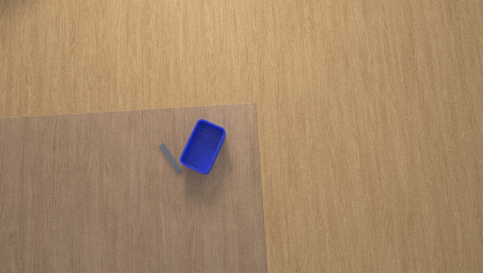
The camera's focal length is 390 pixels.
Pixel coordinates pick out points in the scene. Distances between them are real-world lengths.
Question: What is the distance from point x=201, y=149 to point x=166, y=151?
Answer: 10.3 centimetres

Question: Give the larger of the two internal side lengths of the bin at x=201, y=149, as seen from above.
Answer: 13.1 centimetres

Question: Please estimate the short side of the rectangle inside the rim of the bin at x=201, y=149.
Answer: 7.8 centimetres

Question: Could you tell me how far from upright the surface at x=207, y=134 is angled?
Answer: 90°

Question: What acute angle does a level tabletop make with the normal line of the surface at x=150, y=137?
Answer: 90°

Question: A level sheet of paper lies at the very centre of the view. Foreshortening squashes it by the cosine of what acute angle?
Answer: 10°

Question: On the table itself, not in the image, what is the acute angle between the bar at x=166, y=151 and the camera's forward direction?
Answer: 33°

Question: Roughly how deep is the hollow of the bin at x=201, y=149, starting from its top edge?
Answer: 4.8 centimetres

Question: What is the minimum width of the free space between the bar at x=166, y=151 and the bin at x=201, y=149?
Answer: 1.2 centimetres

